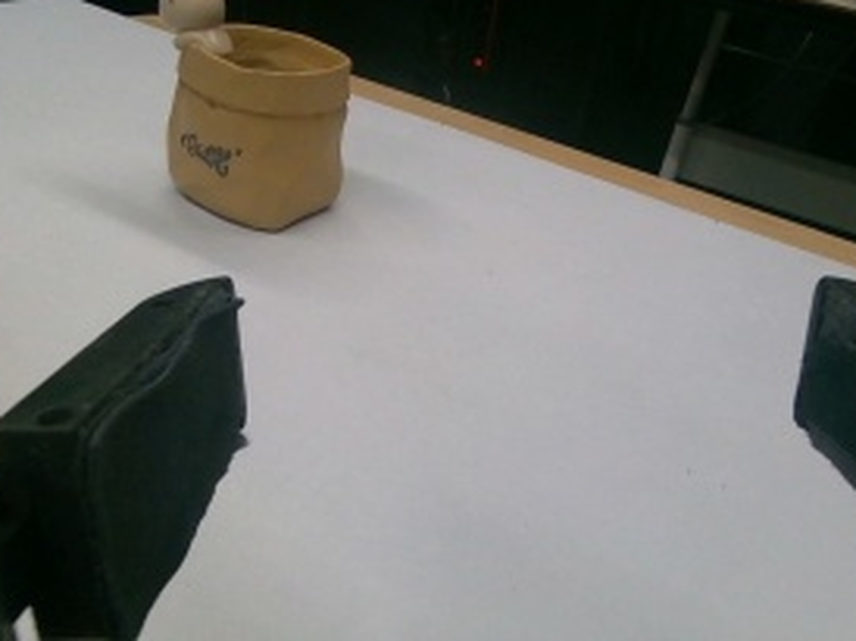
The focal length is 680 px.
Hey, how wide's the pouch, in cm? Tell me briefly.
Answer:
The real width of the pouch is roughly 7.9 centimeters.
